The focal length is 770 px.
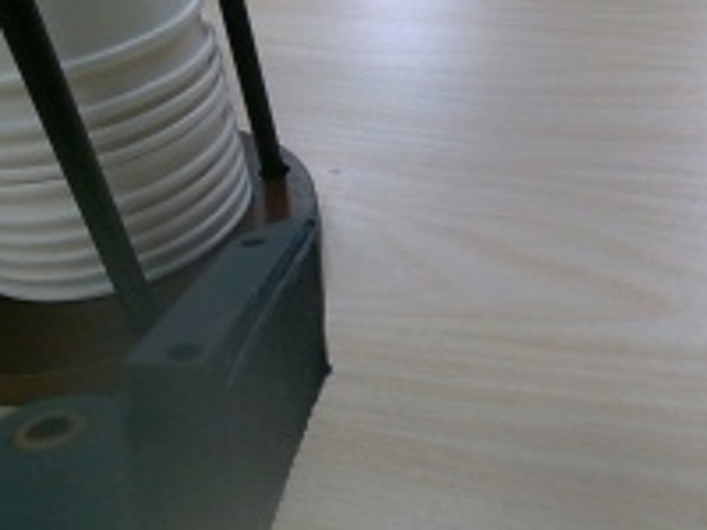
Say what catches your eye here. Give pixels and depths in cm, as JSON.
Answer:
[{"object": "flower-printed cups", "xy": [114, 8], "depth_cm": 16.3}]

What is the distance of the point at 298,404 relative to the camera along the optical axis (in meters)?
0.094

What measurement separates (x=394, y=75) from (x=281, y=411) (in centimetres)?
22.8

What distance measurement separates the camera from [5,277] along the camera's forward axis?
0.193 metres

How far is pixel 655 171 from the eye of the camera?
223mm

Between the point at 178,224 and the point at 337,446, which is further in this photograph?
the point at 178,224

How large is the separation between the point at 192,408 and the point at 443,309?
0.413ft

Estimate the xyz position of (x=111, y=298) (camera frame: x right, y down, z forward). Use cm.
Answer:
(-5.5, 0.7, 19.2)

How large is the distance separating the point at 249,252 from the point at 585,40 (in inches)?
9.90

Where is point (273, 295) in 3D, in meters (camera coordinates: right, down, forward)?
(-0.008, 0.003, 0.084)

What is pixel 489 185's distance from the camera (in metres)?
0.229

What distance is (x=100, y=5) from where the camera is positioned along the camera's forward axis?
0.530 feet

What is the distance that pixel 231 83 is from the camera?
1.003 ft

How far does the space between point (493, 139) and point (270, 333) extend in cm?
18.3

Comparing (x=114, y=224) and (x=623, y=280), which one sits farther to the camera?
(x=623, y=280)

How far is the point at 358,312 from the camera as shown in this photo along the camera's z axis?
19.4cm

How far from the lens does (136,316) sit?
0.177 meters

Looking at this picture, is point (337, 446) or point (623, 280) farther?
point (623, 280)
